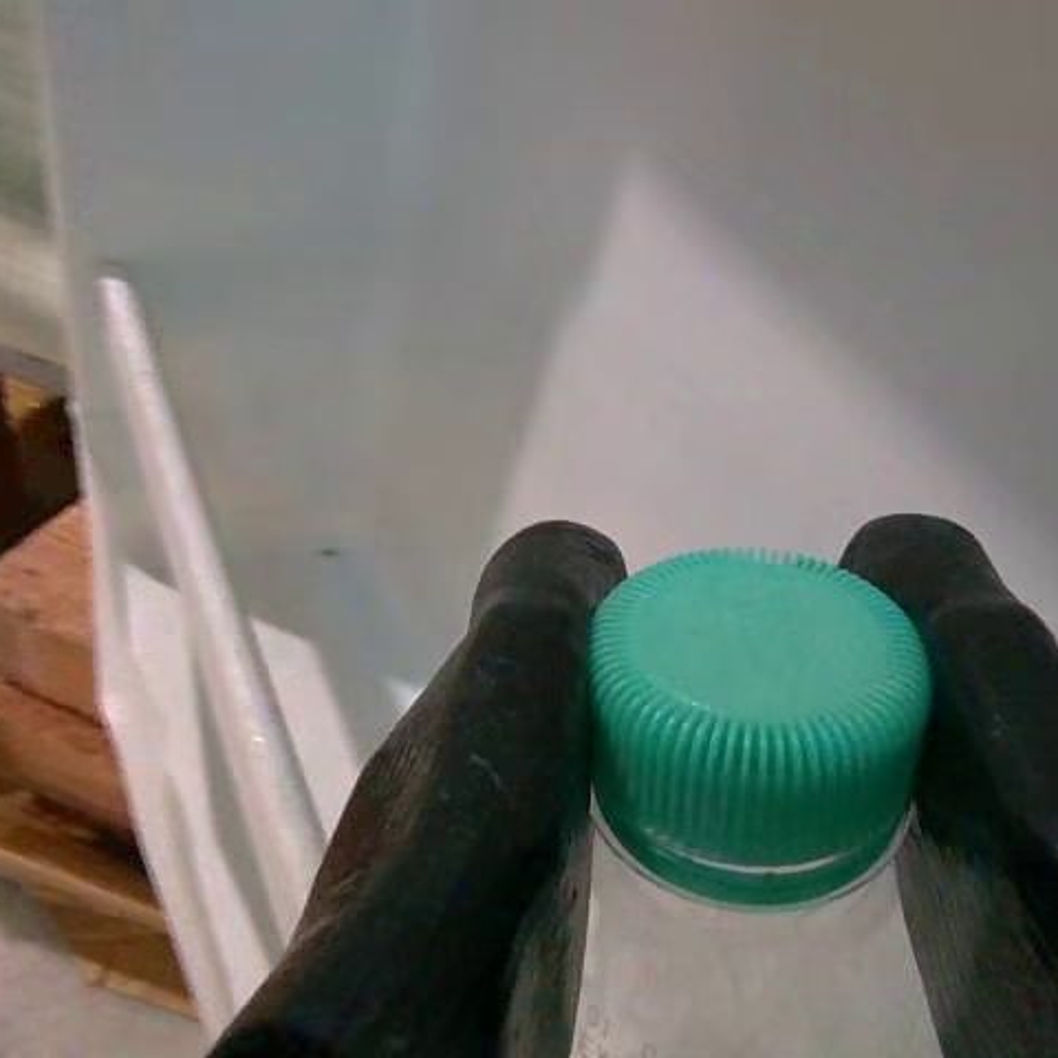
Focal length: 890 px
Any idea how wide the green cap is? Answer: roughly 0.026 m
